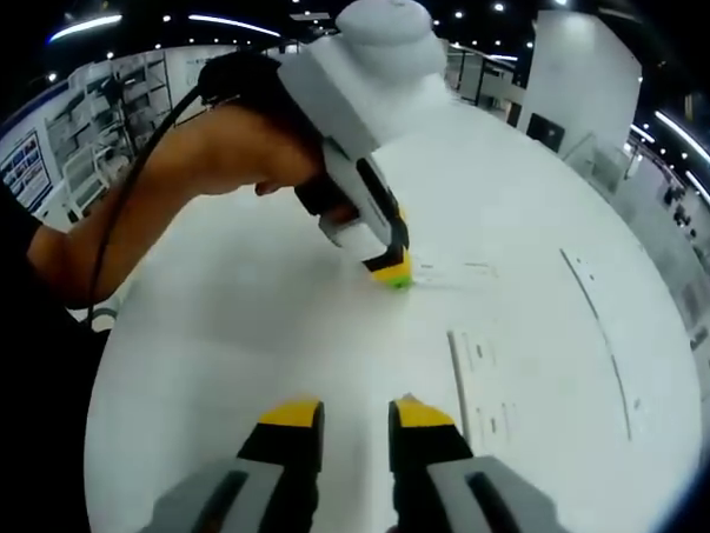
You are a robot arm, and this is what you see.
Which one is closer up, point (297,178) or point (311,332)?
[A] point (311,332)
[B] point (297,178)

[B] point (297,178)

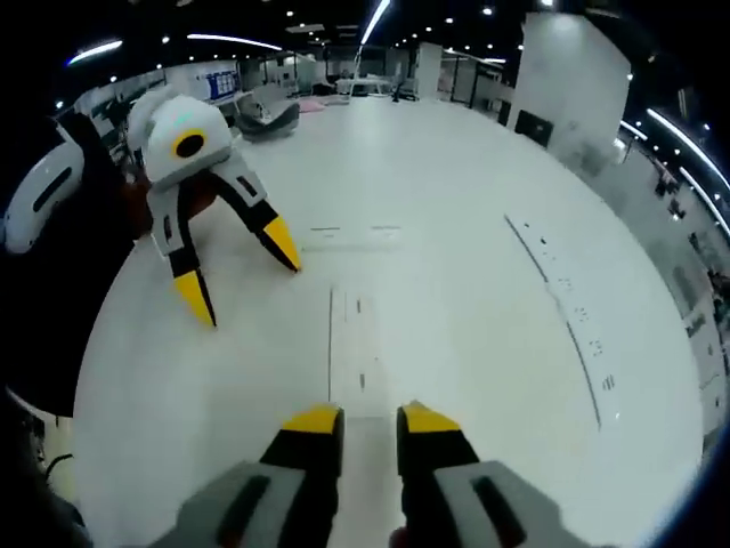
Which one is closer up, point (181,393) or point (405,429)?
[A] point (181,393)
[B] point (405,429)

[B] point (405,429)

